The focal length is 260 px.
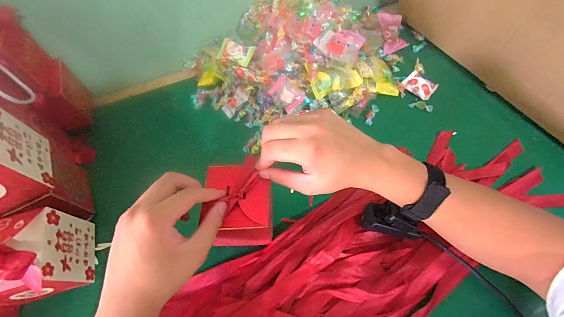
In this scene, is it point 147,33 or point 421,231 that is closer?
point 421,231

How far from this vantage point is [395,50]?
0.56 m

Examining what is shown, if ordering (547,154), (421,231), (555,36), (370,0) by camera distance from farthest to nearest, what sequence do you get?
(370,0) → (547,154) → (555,36) → (421,231)

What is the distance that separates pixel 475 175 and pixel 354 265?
261 mm

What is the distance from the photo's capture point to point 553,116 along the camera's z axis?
435 mm

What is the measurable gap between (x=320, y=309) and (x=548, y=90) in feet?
1.64

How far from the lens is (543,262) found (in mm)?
274

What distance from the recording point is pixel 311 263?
32.0 centimetres

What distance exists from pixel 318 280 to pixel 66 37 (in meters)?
0.55

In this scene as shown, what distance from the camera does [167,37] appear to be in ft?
1.68

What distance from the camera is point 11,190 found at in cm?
28.4

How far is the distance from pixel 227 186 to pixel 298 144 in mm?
107

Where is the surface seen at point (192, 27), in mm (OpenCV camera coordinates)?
(-175, -256, 506)

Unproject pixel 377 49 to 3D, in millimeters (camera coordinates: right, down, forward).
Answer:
(199, -227, 545)

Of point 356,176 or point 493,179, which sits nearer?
point 356,176

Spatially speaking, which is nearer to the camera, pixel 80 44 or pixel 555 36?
pixel 555 36

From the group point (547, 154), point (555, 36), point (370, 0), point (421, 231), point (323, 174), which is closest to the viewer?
point (323, 174)

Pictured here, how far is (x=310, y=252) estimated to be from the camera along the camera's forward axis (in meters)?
0.32

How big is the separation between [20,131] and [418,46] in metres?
0.69

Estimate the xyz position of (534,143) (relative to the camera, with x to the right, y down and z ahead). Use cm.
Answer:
(44.6, -2.6, 46.1)

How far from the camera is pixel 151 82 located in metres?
0.54

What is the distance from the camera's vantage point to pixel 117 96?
1.718 feet

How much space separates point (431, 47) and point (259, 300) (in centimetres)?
58.3
